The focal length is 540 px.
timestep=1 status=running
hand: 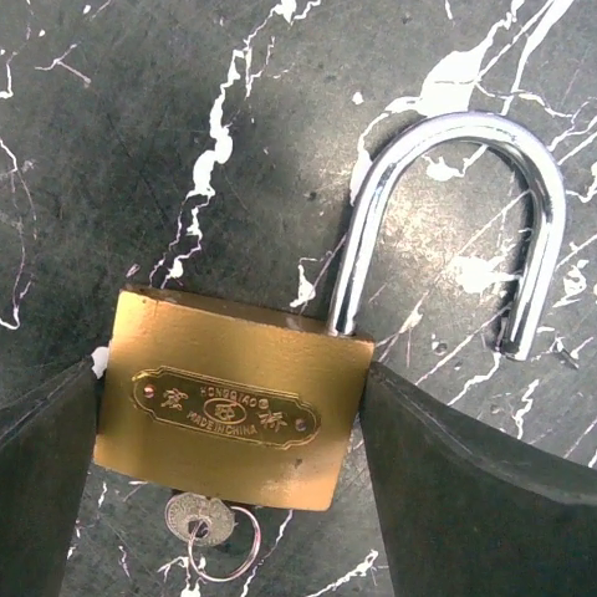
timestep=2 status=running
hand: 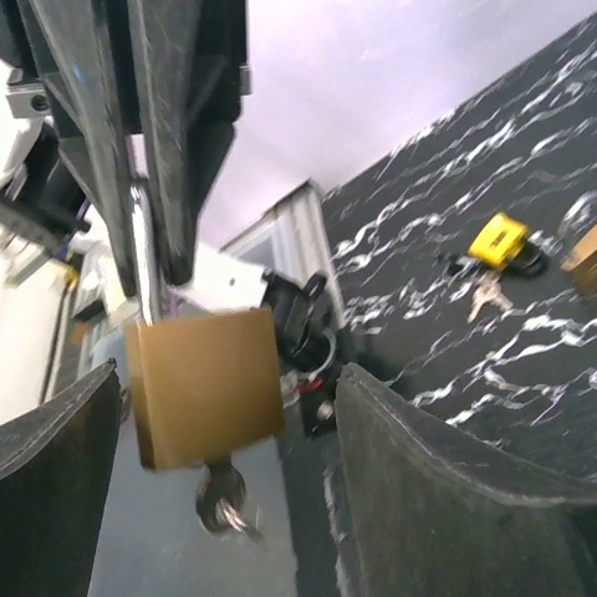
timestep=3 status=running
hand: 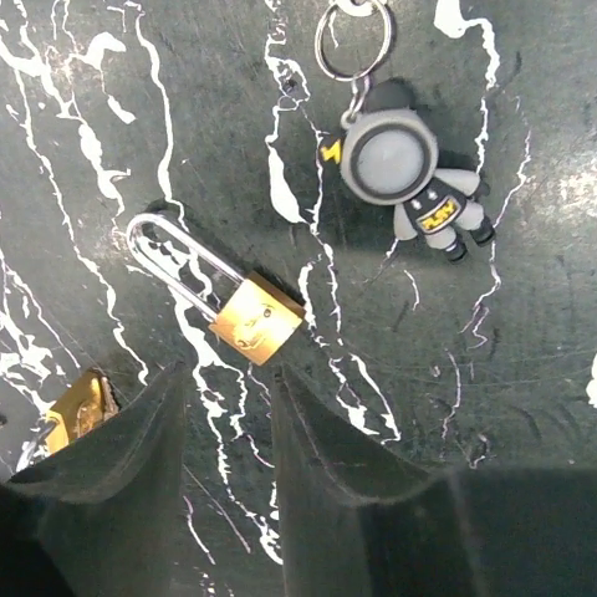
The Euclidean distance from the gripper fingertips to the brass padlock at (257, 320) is 5.5 cm.
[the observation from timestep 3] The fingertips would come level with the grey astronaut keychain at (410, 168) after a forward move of 4.6 cm.
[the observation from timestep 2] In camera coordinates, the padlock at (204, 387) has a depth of 11.5 cm.
